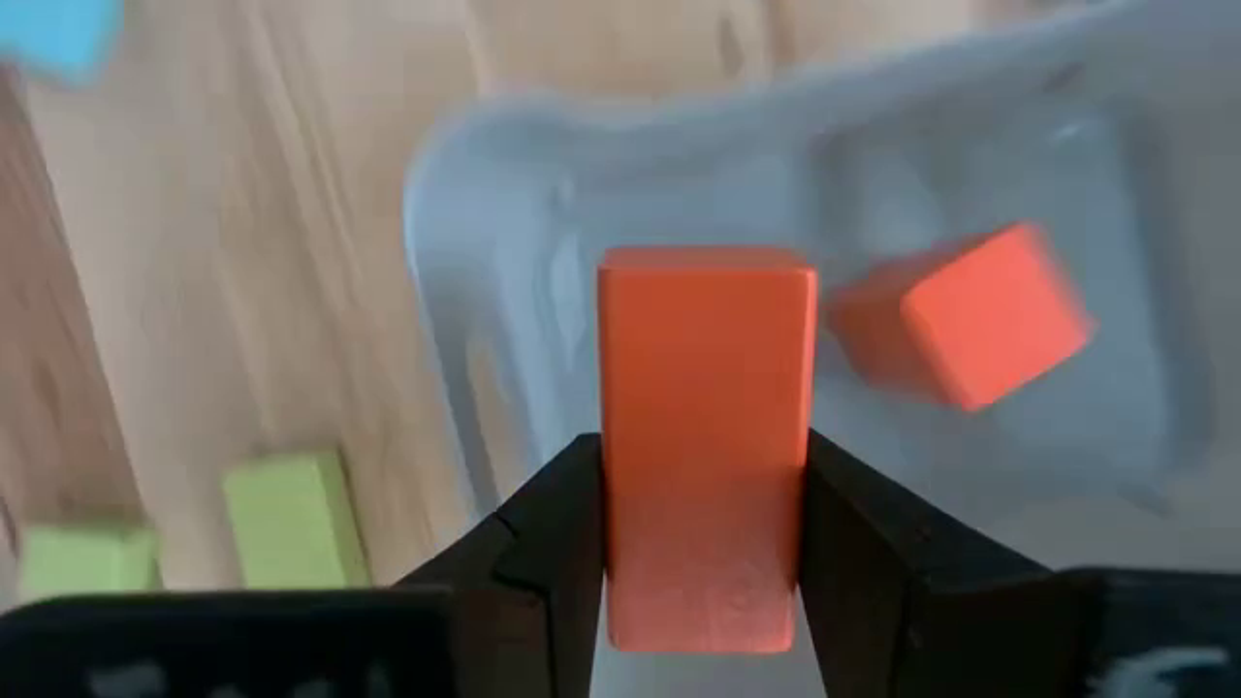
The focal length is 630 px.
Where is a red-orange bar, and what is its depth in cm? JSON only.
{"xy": [702, 388], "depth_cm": 8.6}
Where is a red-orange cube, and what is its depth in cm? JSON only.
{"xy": [962, 317], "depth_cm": 13.1}
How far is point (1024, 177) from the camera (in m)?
0.192
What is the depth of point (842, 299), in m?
0.174
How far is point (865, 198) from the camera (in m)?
0.200
